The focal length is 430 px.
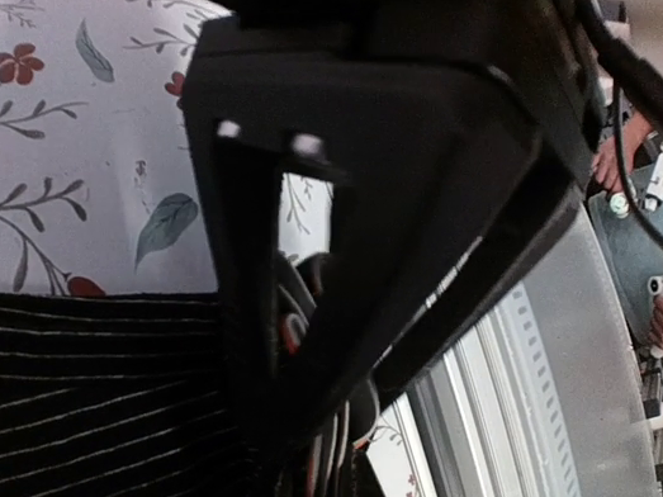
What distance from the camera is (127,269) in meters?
0.11

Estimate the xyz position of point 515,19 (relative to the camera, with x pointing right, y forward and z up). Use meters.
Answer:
(0.023, 0.045, 0.028)

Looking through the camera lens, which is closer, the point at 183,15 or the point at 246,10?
the point at 246,10

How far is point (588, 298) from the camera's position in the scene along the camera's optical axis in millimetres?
425

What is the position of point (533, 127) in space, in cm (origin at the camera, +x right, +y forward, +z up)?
(2.8, 5.4, 1.7)

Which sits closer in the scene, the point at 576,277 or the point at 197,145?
the point at 197,145

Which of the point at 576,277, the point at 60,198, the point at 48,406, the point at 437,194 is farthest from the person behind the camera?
the point at 576,277

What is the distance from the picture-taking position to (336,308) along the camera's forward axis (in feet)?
0.22

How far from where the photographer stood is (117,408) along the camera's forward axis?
88mm

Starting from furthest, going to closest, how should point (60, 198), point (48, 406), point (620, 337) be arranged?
1. point (620, 337)
2. point (60, 198)
3. point (48, 406)

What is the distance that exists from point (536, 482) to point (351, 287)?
0.23 meters

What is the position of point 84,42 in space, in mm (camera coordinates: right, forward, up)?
(-86, 122, 72)

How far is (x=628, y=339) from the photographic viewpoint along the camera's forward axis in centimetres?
54.4

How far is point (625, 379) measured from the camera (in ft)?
1.49

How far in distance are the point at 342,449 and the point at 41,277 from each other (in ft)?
0.27

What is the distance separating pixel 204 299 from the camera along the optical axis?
121mm

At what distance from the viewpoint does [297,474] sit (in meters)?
0.08

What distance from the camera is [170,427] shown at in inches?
3.75

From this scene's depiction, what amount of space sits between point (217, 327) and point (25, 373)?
0.06 meters

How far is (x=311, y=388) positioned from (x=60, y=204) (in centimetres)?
8.3

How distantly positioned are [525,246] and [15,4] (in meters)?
0.17

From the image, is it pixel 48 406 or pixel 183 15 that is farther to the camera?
pixel 183 15

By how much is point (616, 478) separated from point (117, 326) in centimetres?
45.4
